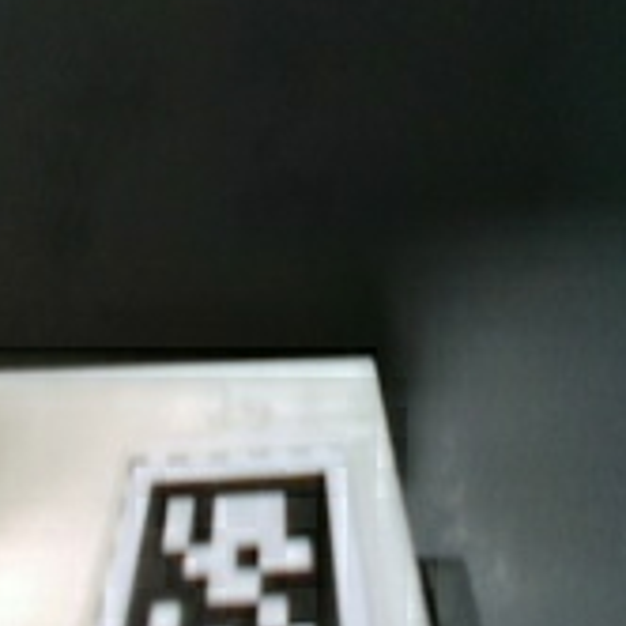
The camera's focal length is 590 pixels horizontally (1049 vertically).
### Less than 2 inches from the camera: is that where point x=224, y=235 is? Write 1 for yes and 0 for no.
0

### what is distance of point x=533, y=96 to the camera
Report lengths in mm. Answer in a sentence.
In this image, the depth of point x=533, y=96 is roughly 85 millimetres.

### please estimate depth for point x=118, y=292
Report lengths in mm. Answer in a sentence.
Along the camera's viewing axis, point x=118, y=292 is 86 millimetres out.

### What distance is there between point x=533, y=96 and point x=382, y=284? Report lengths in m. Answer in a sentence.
Measured in 3D, the distance from point x=533, y=96 to point x=382, y=284 is 0.026 metres.

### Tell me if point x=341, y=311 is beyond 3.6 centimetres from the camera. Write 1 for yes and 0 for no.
1

